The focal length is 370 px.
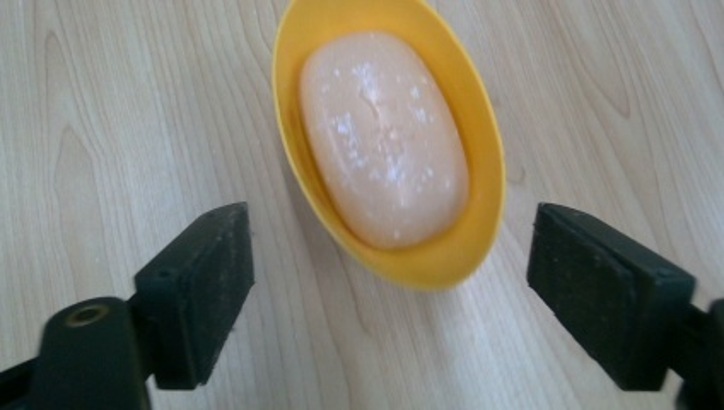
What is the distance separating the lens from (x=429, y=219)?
14.0 centimetres

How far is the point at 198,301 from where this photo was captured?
69mm

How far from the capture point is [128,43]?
21.0 cm

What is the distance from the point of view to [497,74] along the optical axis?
0.640 ft

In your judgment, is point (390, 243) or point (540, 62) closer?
point (390, 243)

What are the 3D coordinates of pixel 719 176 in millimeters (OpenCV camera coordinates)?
(176, -14, 181)

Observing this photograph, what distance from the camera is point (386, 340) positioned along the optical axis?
7.00 inches

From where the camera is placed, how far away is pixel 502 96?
19.3 centimetres

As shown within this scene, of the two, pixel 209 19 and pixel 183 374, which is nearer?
pixel 183 374

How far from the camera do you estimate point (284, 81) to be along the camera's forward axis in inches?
5.61

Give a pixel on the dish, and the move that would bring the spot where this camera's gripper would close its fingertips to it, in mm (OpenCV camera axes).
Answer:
(427,263), offset (16, 16, 28)

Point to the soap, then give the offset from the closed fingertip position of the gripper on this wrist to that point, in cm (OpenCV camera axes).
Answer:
[385, 135], offset (0.0, -3.2, 2.4)

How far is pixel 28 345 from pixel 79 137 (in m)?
0.11

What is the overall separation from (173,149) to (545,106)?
0.20 meters

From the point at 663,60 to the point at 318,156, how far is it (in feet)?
0.62

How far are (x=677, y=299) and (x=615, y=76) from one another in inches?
6.79

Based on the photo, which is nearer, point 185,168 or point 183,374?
point 183,374

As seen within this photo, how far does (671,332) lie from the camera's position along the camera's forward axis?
0.06 metres

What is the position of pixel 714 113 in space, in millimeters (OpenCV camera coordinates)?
(178, -46, 186)
